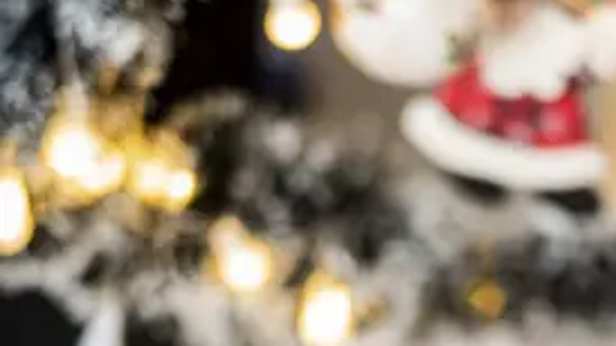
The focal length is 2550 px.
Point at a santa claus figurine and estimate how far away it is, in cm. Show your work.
Location: (527, 99)
Opposite edges: (468, 189), (587, 7)
Size in the image = √((587 - 468)² + (189 - 7)²) = 217 px
Actual size ≈ 10.1 cm
Depth = focal length · actual size / size in the image = 2550 · 10.1 / 217 = 118.7 cm
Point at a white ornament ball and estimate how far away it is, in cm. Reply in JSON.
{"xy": [410, 1], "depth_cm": 103.3}
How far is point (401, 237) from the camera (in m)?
1.127
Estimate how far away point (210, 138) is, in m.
1.100
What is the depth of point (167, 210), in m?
1.087
